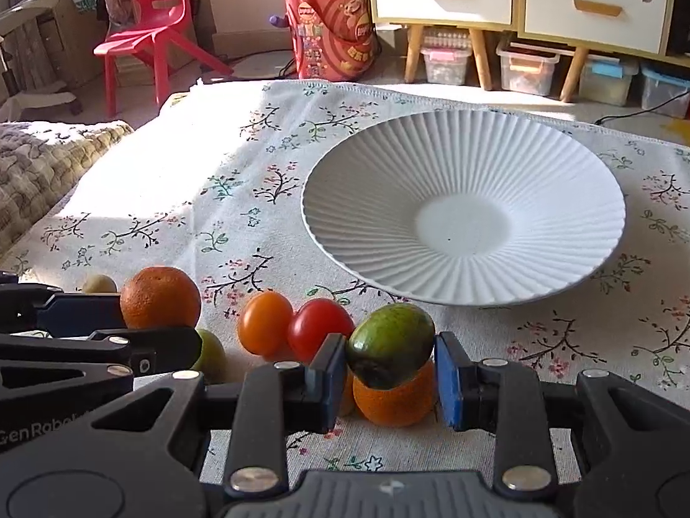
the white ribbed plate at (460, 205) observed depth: 13.3 inches.
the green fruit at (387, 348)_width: 1.2 inches.
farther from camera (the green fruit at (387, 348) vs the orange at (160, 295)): The orange.
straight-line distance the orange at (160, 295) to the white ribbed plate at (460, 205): 8.9 inches.
